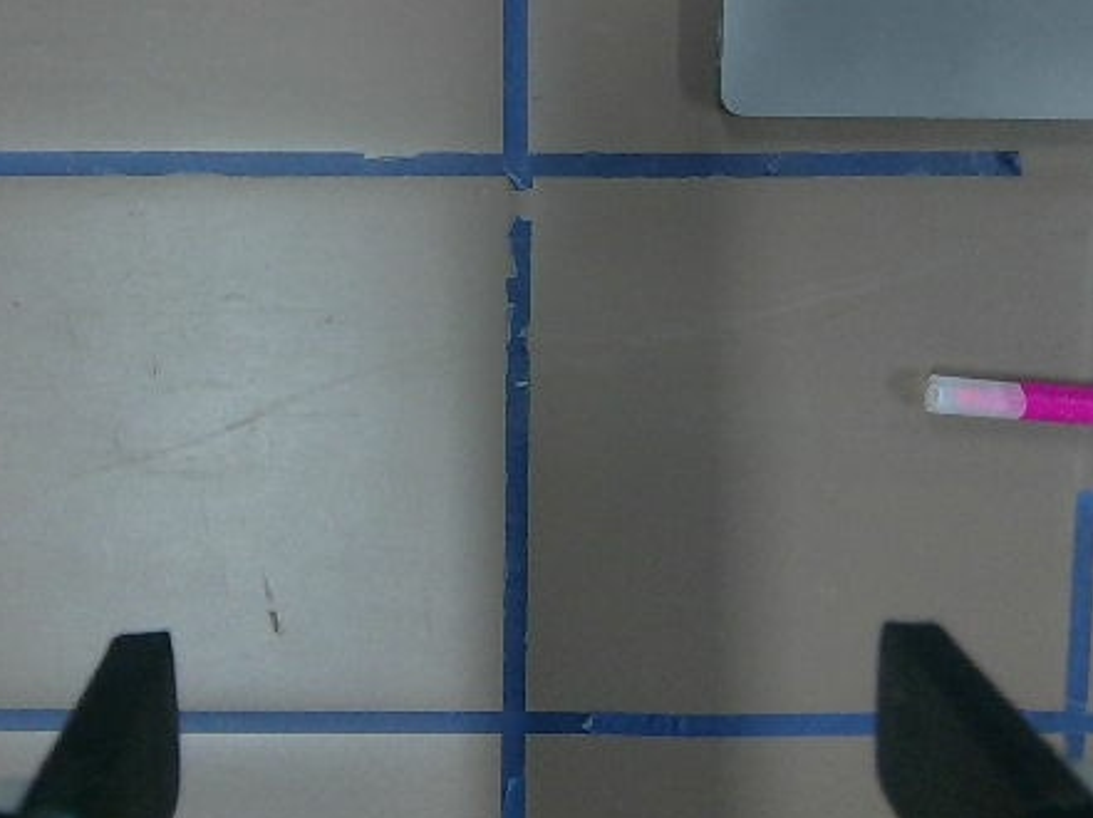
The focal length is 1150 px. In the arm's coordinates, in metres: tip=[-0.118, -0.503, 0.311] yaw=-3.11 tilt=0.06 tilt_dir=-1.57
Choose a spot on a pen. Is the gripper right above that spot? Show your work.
Pen: pixel (1081, 405)
Where the gripper would land: (465, 340)
Gap right in the image: about 0.251 m
Gap up in the image: about -0.030 m
Image right, in the arm's axes = (cos(yaw), sin(yaw)) = (cos(-3.11), sin(-3.11)) = (-1.000, -0.032)
Image up, in the arm's axes = (-sin(yaw), cos(yaw)) = (0.032, -1.000)
Move = gap right * image right + gap up * image up = 0.251 * (-1.000, -0.032) + (-0.030) * (0.032, -1.000) = (-0.252, 0.022) m
Goal = tip + move = (-0.118, -0.503) + (-0.252, 0.022) = (-0.370, -0.481) m
Distance to move = sqrt((-0.252)^2 + 0.022^2) = 0.253 m
Lined up (within 0.02 m)? 0.253 >= 0.02, so no
